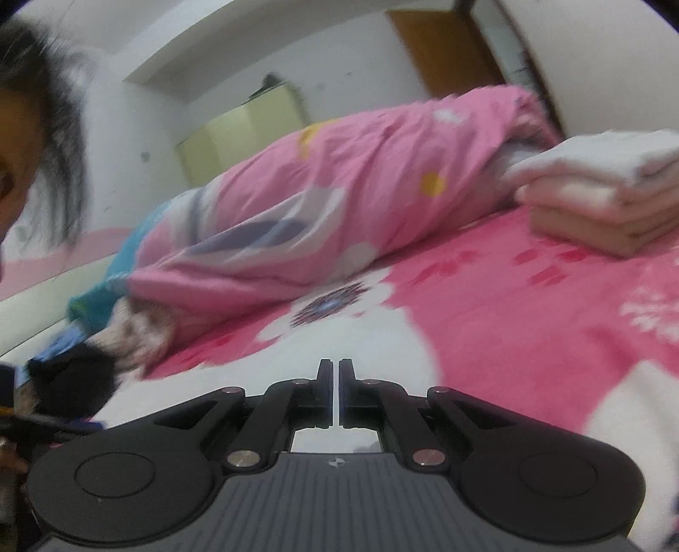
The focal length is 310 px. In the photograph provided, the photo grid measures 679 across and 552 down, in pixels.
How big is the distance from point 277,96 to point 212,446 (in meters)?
2.51

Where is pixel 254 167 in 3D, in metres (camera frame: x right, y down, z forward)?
(-0.175, -0.270, 0.638)

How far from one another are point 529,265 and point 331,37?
9.117ft

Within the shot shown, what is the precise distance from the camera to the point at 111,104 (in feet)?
5.14

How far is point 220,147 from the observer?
6.993ft

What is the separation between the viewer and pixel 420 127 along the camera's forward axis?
607 mm

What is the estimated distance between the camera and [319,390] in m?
0.10

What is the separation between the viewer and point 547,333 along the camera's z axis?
0.21m

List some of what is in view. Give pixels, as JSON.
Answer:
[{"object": "white garment", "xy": [601, 159]}]

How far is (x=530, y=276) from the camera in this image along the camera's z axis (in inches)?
12.72

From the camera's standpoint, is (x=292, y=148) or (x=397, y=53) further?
(x=397, y=53)

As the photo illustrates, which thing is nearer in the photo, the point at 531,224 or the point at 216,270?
the point at 531,224

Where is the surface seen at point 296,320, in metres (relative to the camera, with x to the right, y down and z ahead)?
(-0.067, 0.050, 0.542)

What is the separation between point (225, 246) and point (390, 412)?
1.931 ft

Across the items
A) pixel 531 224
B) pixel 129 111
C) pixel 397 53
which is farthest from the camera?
pixel 397 53

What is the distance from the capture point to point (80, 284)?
1.14 metres

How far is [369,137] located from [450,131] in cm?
18.4

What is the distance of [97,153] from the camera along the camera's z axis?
4.701ft
